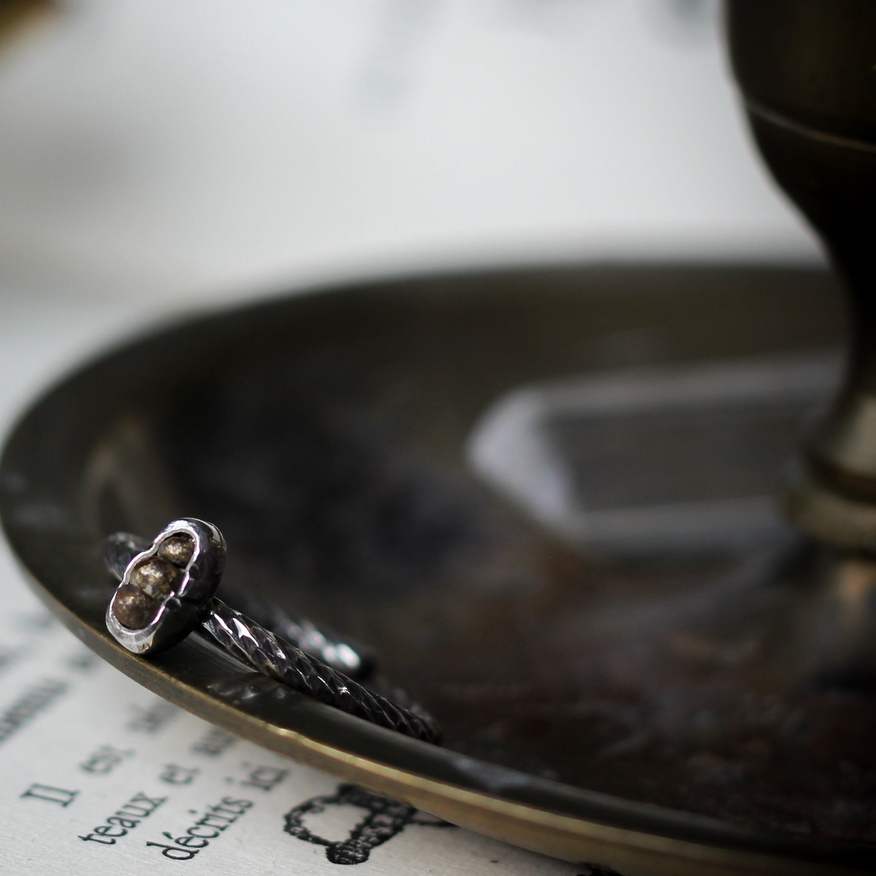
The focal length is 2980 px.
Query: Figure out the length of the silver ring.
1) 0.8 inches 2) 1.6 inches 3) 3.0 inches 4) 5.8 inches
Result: 1)
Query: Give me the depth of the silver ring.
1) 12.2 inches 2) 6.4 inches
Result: 2)
